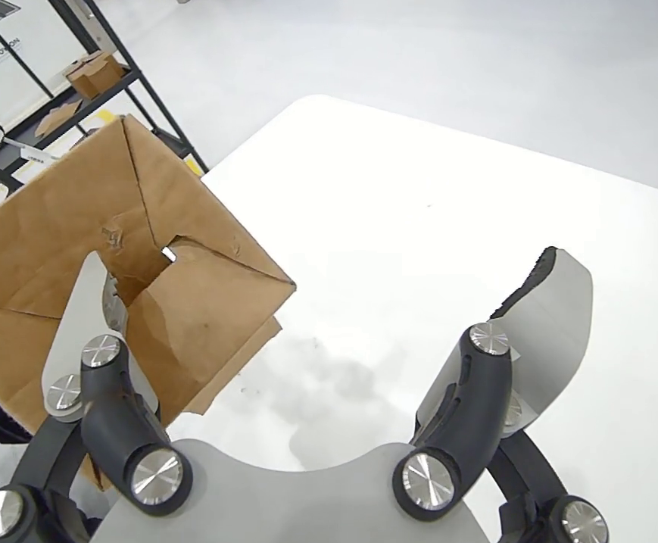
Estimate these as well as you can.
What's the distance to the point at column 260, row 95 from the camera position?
About 208.6 cm.

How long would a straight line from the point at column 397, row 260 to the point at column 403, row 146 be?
The distance is about 19.7 cm.

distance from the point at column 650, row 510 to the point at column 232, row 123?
I'd say 214.8 cm.

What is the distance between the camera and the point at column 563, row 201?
Somewhere near 40.4 cm.

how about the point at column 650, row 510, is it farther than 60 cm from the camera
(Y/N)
N

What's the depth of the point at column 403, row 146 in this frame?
Depth: 52.7 cm.

